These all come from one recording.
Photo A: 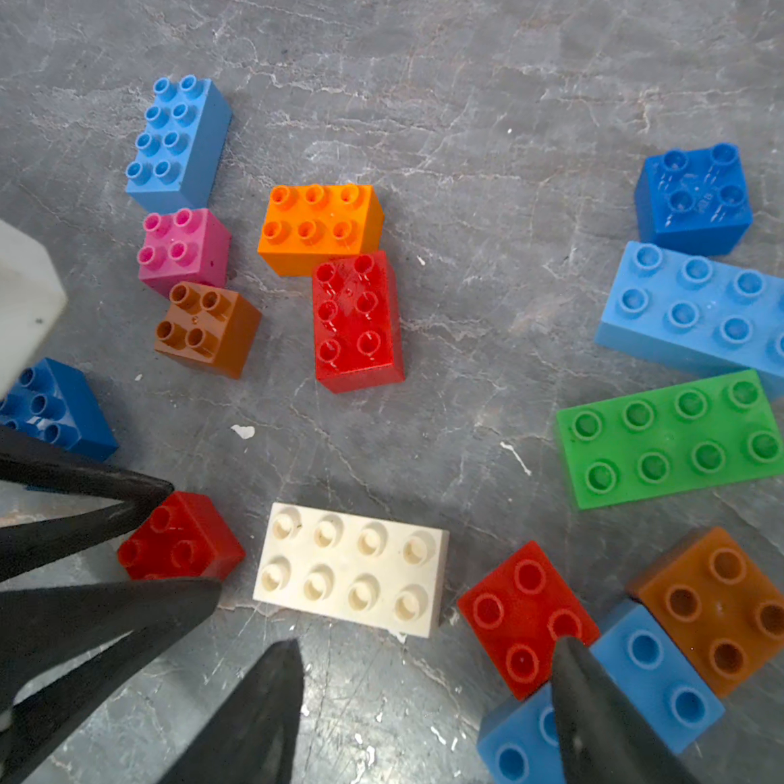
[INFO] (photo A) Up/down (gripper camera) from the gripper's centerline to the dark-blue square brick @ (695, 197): up
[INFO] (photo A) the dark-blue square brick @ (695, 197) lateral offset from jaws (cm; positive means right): 9.3
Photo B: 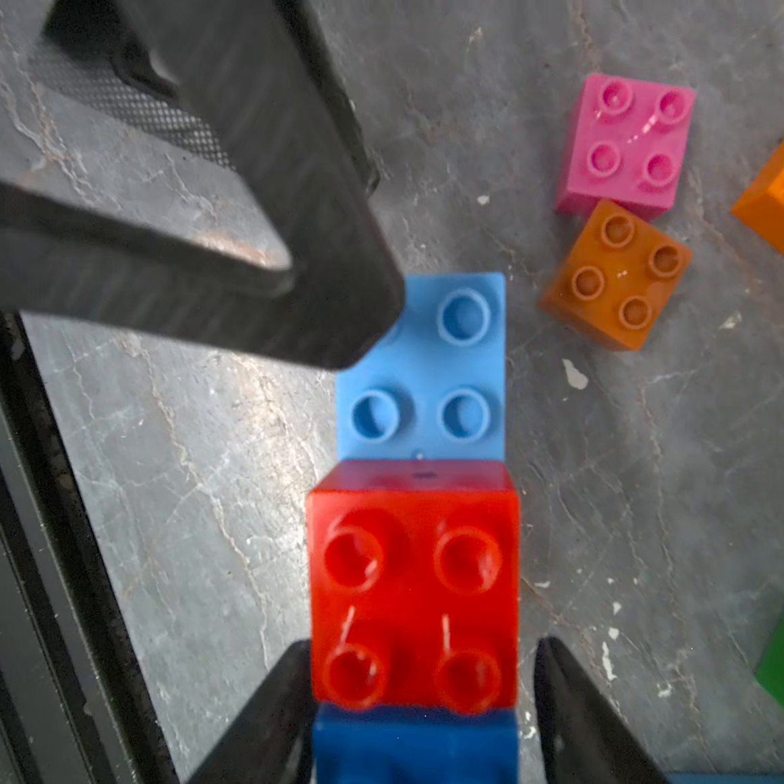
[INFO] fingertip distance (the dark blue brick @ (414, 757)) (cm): 2.3
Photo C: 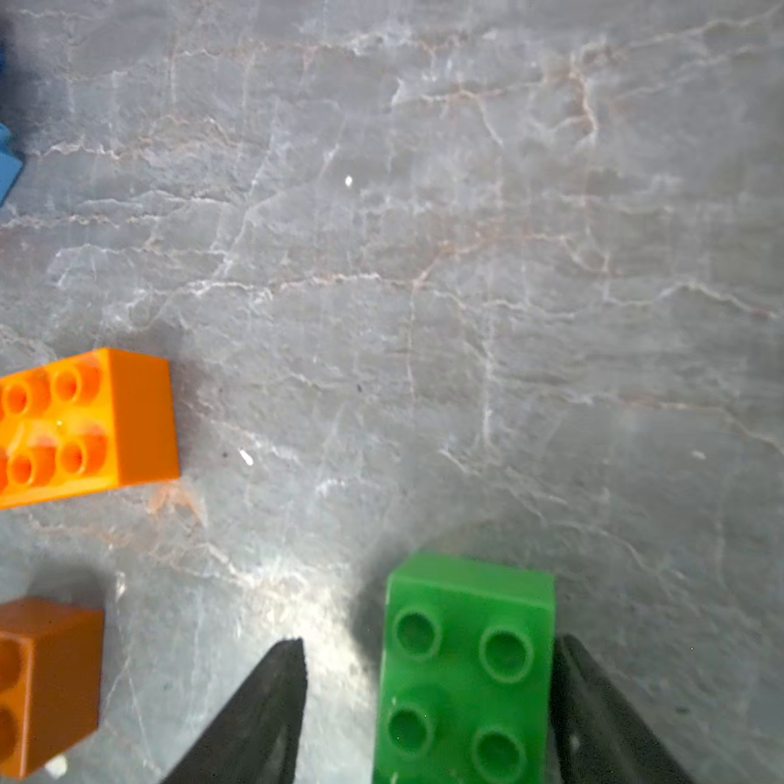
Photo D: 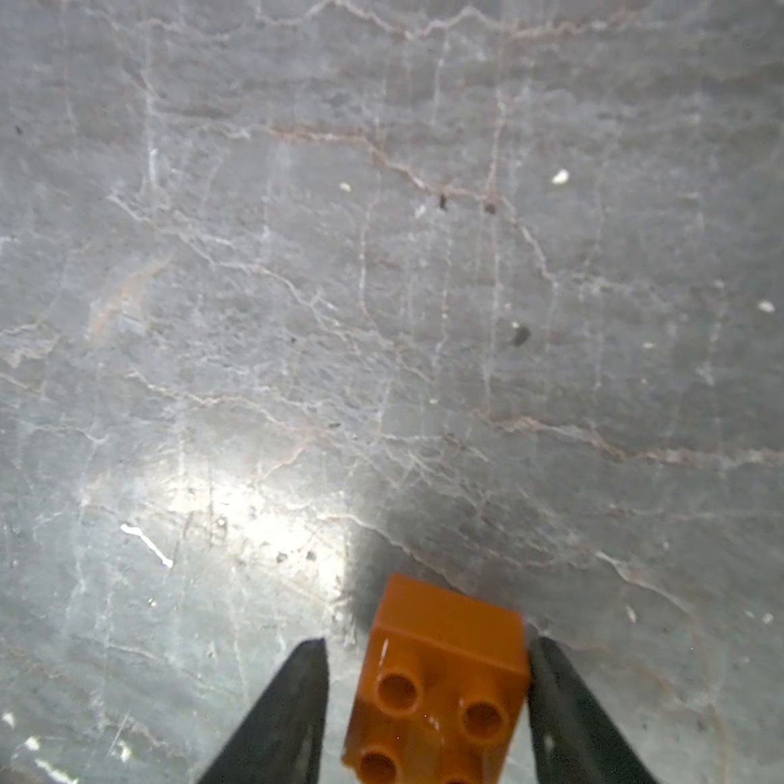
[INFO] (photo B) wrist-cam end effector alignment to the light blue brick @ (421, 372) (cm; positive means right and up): (-0.1, 5.5)
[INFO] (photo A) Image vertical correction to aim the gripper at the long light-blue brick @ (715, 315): up
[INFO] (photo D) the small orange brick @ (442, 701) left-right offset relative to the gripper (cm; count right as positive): 0.3
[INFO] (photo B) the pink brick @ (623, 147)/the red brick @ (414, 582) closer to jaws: red brick
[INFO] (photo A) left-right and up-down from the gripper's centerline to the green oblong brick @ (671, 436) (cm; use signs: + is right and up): (7.7, 1.5)
